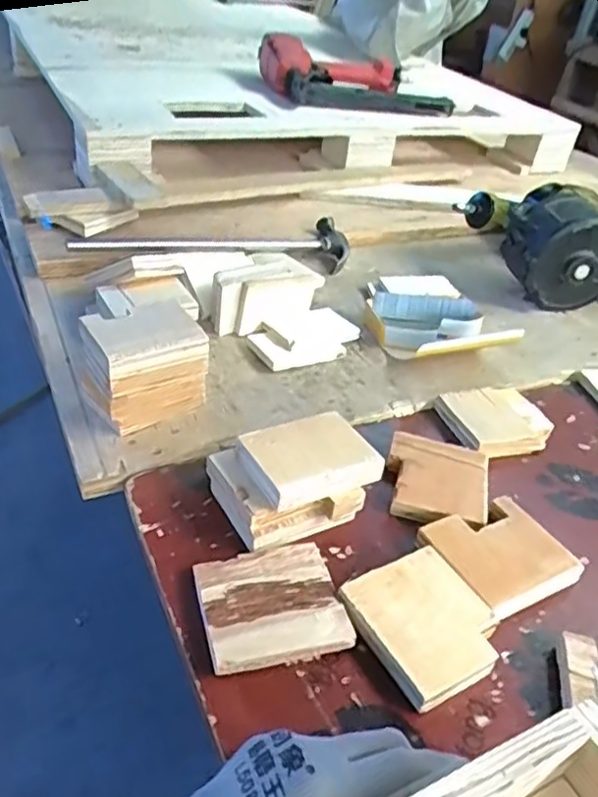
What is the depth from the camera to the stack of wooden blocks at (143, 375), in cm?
59.2
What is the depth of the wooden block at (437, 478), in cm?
55.6
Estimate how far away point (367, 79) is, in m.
1.113
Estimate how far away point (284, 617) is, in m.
0.429
